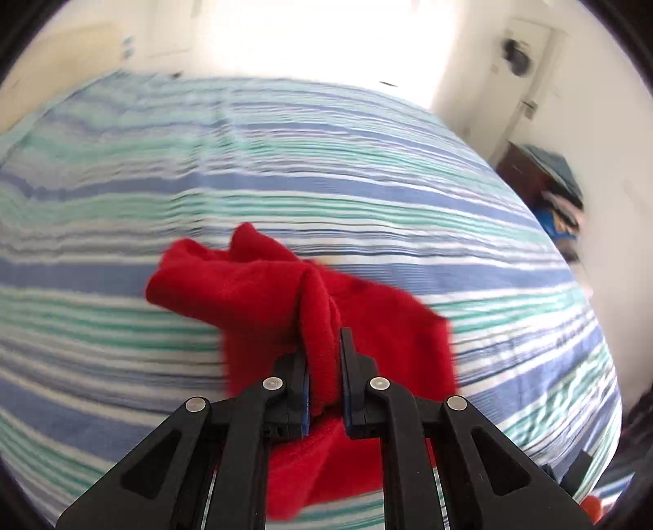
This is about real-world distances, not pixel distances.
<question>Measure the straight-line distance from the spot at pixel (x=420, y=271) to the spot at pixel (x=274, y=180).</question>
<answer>11.5 in.</answer>
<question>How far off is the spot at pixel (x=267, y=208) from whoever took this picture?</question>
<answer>15.0 in.</answer>
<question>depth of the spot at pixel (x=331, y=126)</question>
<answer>25.4 in.</answer>
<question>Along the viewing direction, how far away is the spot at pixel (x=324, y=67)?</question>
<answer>58.2 in.</answer>
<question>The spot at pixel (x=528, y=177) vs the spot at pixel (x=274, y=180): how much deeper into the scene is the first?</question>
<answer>33.9 in.</answer>
